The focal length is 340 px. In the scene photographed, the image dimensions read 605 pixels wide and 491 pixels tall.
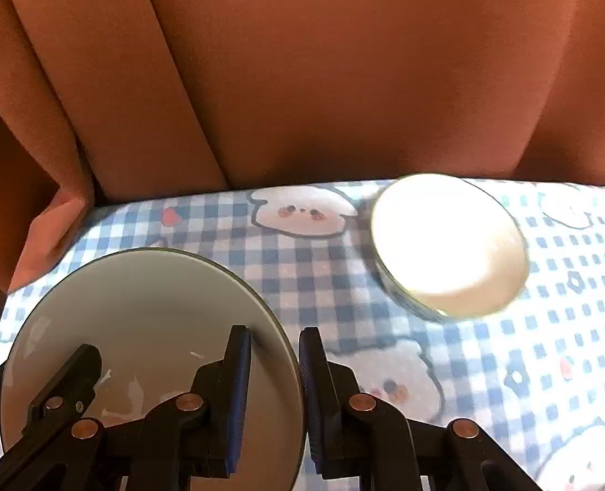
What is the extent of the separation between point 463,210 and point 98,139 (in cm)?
31.2

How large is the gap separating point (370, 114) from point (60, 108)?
0.863ft

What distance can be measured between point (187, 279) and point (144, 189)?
241 mm

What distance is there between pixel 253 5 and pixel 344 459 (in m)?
0.247

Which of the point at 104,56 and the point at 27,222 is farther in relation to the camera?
the point at 27,222

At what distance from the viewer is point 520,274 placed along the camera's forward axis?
0.207 m

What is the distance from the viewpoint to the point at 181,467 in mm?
56

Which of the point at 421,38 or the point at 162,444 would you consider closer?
the point at 162,444

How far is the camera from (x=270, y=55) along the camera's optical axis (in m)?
0.224

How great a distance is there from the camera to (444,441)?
0.068 meters

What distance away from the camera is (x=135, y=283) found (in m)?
0.125

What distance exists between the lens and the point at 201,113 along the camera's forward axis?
0.858 ft

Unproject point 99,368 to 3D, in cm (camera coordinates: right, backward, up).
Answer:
(-9.0, -12.5, -5.6)

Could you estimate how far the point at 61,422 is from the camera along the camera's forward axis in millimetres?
77

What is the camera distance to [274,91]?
0.831 ft

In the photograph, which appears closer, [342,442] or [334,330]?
[342,442]

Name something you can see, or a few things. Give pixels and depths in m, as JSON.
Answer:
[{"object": "checked desk", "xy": [549, 314], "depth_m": 0.257}]

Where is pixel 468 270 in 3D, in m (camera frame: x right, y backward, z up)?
(0.143, -0.265, -0.021)
